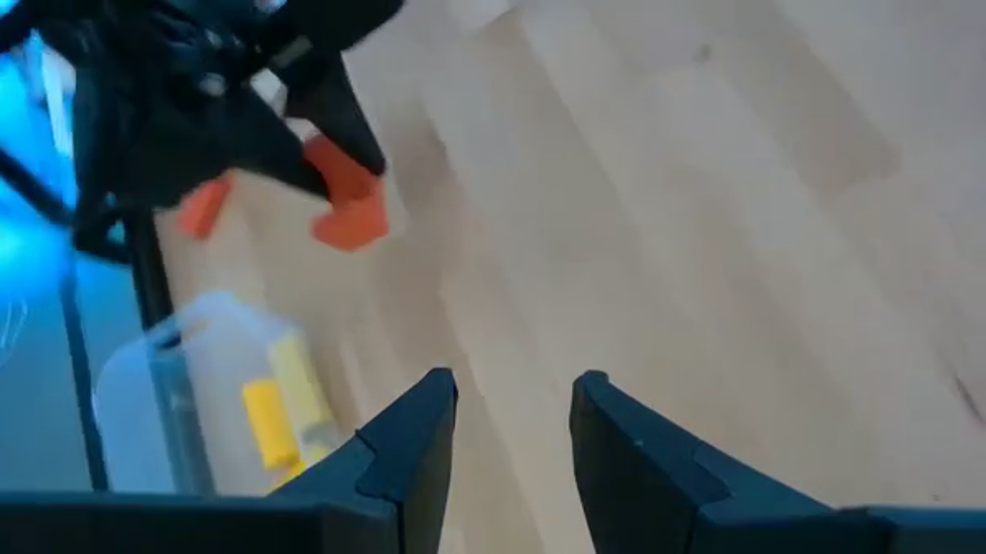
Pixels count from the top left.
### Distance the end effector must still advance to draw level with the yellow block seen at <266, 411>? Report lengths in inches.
The yellow block seen at <266, 411>: 9.6 inches.

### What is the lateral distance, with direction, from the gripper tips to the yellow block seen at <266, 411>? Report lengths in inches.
My estimate is 6.1 inches left.

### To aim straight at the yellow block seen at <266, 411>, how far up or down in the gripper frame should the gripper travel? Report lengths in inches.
That's 6.1 inches down, gripper frame.

